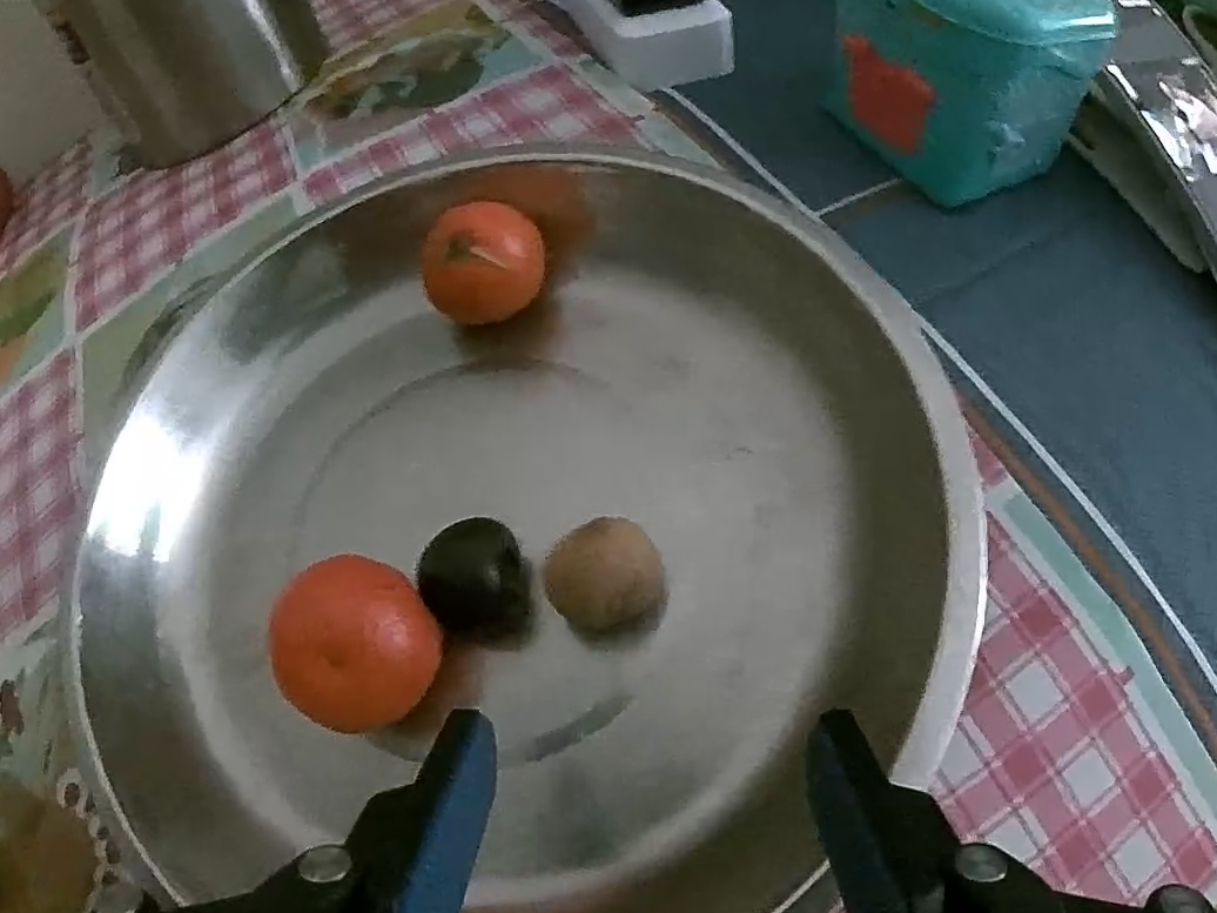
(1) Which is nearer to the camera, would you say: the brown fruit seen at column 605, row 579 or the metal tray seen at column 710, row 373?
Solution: the brown fruit
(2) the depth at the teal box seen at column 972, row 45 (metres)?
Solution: approximately 0.156 m
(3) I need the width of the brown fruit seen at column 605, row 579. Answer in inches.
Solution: approximately 1.1 in
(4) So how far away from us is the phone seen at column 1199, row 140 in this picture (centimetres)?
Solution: approximately 18.0 cm
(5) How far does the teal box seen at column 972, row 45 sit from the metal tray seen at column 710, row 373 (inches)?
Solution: approximately 5.1 in
